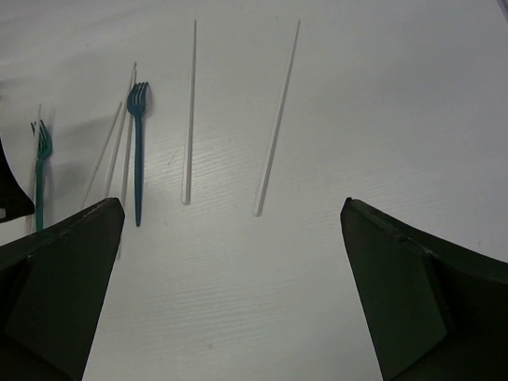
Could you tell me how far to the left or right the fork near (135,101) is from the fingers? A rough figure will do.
Left: 114 millimeters
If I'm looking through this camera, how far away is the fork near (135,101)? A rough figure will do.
441 millimeters
